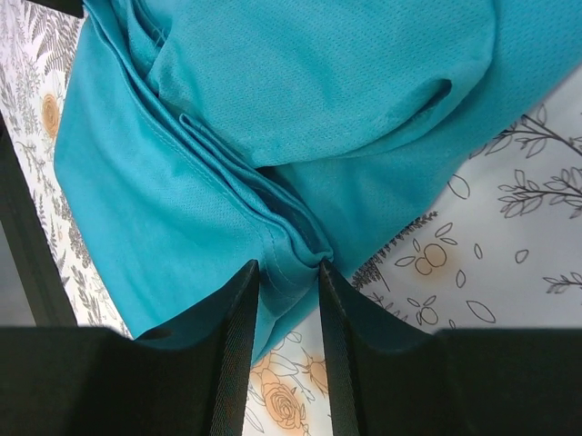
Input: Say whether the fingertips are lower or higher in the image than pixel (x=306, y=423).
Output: Higher.
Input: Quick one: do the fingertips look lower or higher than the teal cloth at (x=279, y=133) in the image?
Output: Lower.
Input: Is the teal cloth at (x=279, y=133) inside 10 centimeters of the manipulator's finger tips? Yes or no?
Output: Yes.
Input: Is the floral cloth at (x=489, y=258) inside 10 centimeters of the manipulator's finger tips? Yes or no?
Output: Yes.
